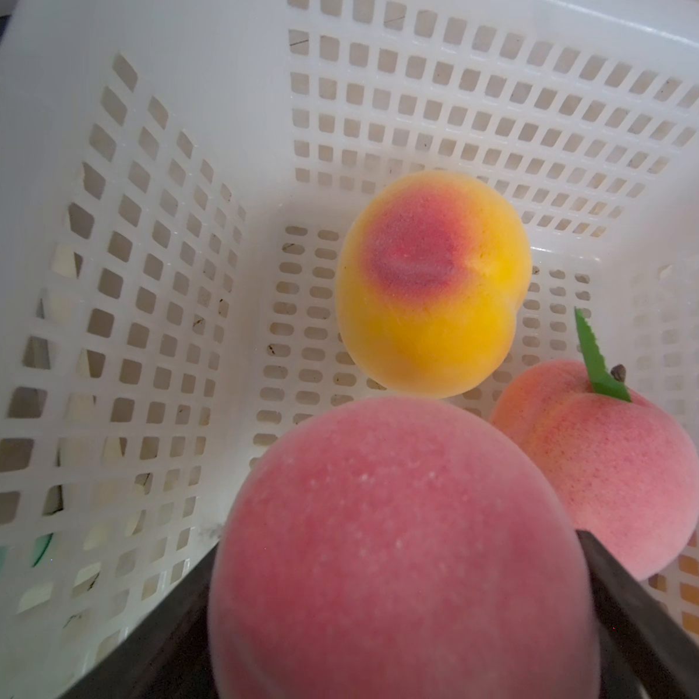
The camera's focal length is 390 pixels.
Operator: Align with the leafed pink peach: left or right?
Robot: right
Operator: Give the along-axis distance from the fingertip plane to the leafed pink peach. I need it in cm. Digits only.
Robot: 2.9
